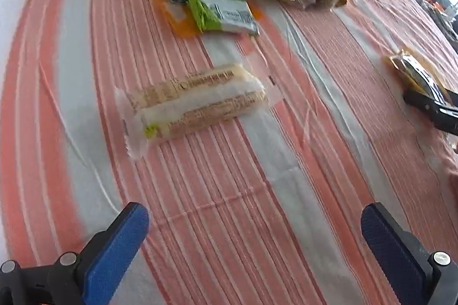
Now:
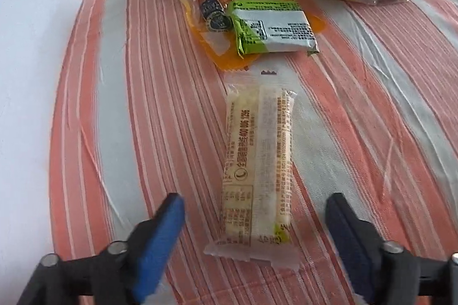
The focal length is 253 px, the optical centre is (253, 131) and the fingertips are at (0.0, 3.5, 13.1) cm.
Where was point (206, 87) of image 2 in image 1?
[163, 46]
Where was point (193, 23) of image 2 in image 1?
out of view
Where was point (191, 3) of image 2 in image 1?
out of view
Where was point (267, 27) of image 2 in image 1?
[222, 10]
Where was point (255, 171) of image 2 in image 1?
[203, 112]
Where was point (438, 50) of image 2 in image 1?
[350, 51]
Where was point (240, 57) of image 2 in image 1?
[200, 30]
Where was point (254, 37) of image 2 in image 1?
[213, 17]
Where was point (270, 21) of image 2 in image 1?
[224, 6]
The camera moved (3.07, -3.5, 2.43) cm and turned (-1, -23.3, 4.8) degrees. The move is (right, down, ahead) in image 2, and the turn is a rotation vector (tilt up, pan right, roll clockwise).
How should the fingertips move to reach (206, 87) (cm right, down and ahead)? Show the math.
Match in image 1: (163, 46)
Lens distortion: too large to triangulate
Depth ≈ 15.4 cm
Right of the camera = (x − centre x) × depth / focal length = (206 − 253) × 15.4 / 253 = -2.9 cm
Down from the camera = (y − centre y) × depth / focal length = (87 − 131) × 15.4 / 253 = -2.7 cm
From the fingertips = (right, down, depth) − fingertips = (-2.9, -2.7, 15.4) − (0.0, 3.5, 13.1) = (-2.9, -6.2, 2.3) cm
Between the fingers? no
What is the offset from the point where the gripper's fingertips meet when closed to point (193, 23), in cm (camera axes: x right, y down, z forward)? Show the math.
Match in image 1: out of view, so can't triangulate
Depth ≈ 17.2 cm
Right of the camera ≈ -4.4 cm
Down from the camera ≈ -8.1 cm
From the fingertips = (right, down, depth) − fingertips = (-4.4, -8.1, 17.2) − (0.0, 3.5, 13.1) = (-4.4, -11.6, 4.1) cm
Between the fingers? no
